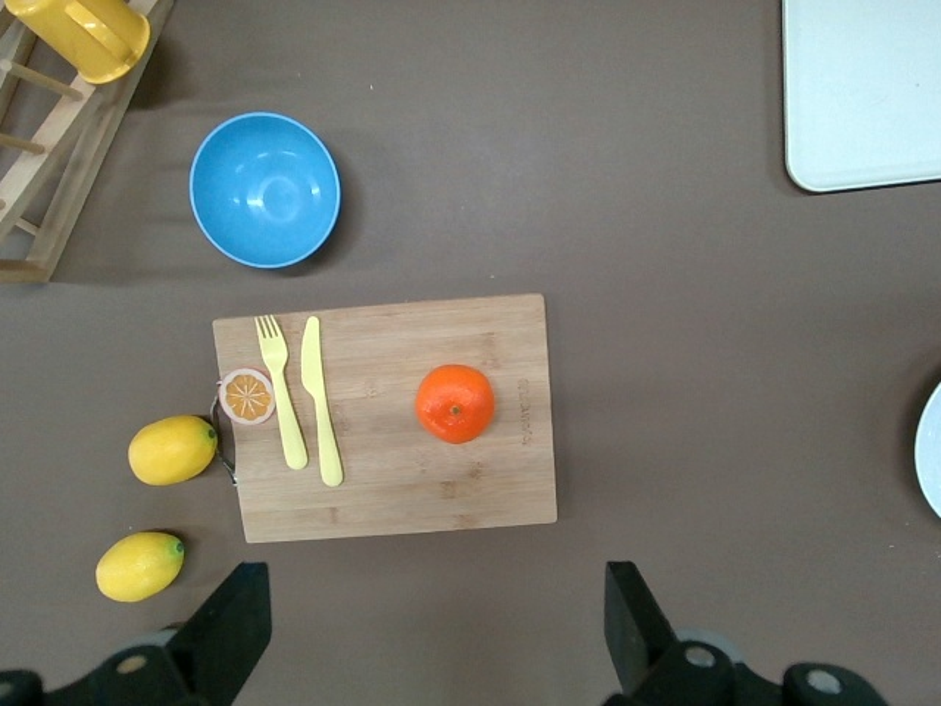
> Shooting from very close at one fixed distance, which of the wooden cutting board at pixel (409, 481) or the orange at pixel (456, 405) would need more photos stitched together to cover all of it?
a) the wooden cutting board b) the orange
a)
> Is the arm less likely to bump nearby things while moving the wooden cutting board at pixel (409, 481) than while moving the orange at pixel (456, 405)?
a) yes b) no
b)
